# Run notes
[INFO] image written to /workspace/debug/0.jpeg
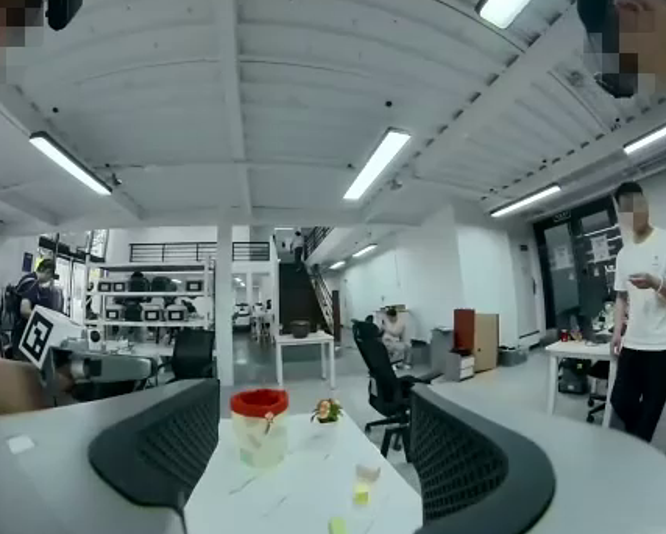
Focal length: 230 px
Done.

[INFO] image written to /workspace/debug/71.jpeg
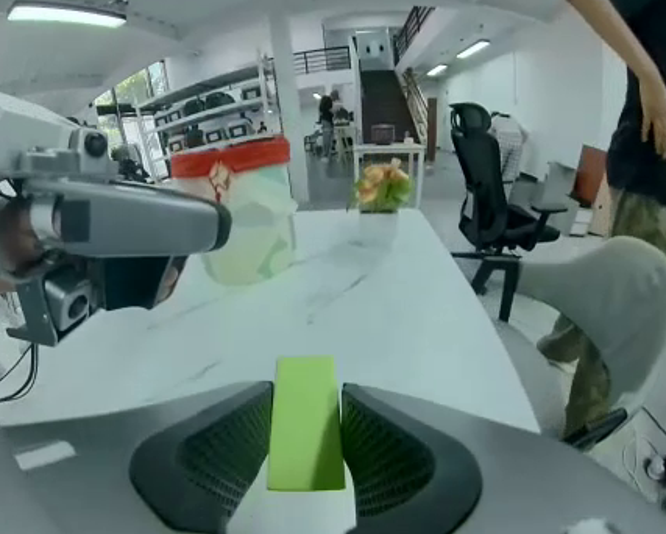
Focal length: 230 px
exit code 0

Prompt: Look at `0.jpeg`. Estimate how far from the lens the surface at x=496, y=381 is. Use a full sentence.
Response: The range from the camera to the surface at x=496, y=381 is 2.76 m.

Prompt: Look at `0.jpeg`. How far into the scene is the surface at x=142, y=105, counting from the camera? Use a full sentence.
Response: The scene depth at the surface at x=142, y=105 is 1.40 m.

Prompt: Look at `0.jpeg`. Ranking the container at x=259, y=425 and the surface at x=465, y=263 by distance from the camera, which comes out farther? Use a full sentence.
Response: Ranking the container at x=259, y=425 and the surface at x=465, y=263 by depth, the farther comes out as the surface at x=465, y=263.

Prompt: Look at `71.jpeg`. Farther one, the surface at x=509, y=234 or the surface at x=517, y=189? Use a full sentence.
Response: Depth comparison of the surface at x=509, y=234 and the surface at x=517, y=189: the farther is the surface at x=517, y=189.

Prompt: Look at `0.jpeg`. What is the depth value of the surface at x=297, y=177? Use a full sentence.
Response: The distance from the camera to the surface at x=297, y=177 is 3.03 m.

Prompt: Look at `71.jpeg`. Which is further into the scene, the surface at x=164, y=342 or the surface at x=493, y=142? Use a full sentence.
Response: Of the surface at x=164, y=342 and the surface at x=493, y=142, the one sitting further away is the surface at x=493, y=142.

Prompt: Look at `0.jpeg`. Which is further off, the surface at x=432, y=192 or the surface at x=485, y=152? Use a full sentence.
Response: Given the surface at x=432, y=192 and the surface at x=485, y=152, the farther one from the lens is the surface at x=432, y=192.

